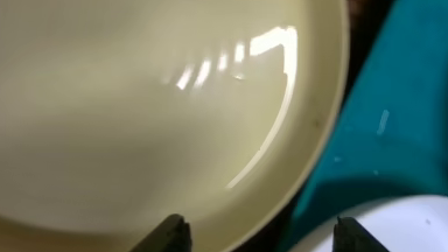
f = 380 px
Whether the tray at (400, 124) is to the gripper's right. yes
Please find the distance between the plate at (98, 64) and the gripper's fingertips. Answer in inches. 3.7 inches
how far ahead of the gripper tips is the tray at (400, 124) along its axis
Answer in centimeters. 10.4 centimeters
